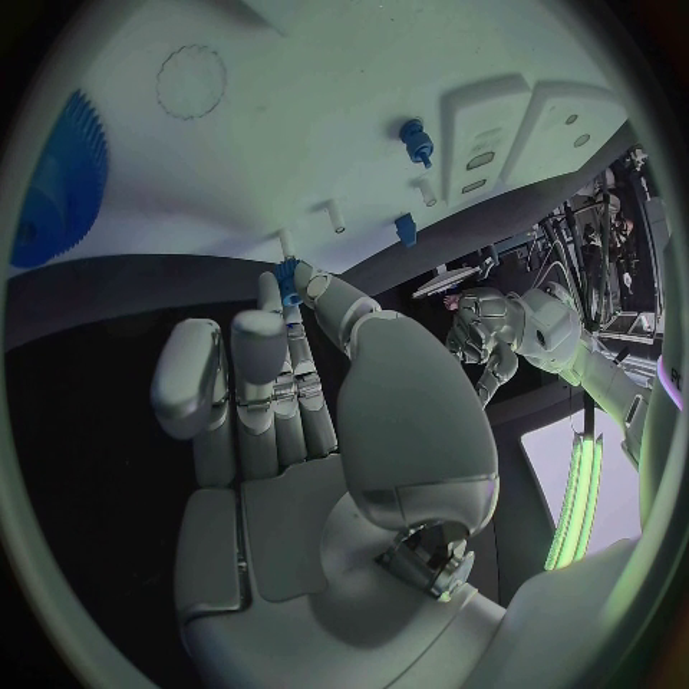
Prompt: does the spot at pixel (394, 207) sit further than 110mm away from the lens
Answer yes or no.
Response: Yes.

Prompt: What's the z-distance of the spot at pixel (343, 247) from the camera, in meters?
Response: Approx. 0.207m.

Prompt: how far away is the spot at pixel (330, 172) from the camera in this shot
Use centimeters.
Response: Approx. 9.7cm.

